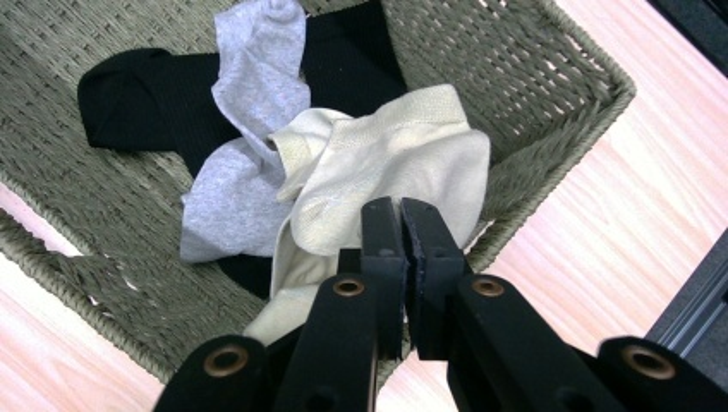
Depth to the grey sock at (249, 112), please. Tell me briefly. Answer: Close to 24.7 centimeters.
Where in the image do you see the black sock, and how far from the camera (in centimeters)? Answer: (127, 103), 25.9 centimeters
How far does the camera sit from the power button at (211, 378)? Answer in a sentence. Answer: I can't find the power button in this picture.
